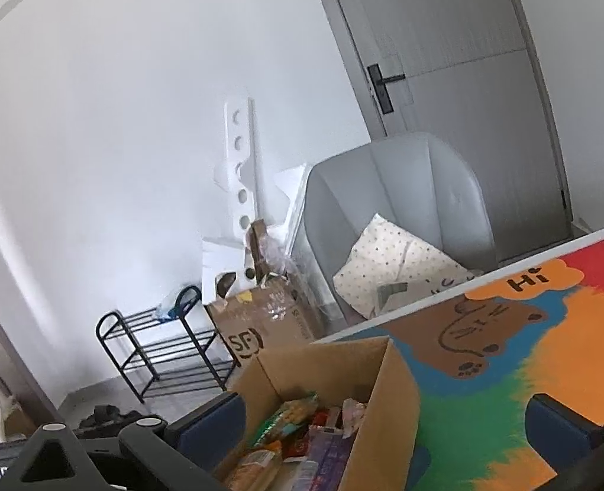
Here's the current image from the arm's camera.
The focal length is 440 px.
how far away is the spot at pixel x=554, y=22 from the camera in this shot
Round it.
143 centimetres
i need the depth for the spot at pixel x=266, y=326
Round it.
189 centimetres
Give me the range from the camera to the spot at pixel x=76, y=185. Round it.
207 centimetres
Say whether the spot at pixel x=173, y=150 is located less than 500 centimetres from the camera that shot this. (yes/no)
yes
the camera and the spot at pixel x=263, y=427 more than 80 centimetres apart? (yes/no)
no
